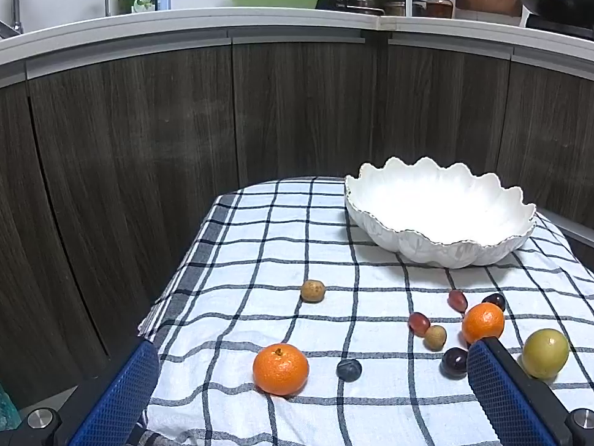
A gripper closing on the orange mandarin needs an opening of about 5 centimetres.
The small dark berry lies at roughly 31 centimetres from the camera.
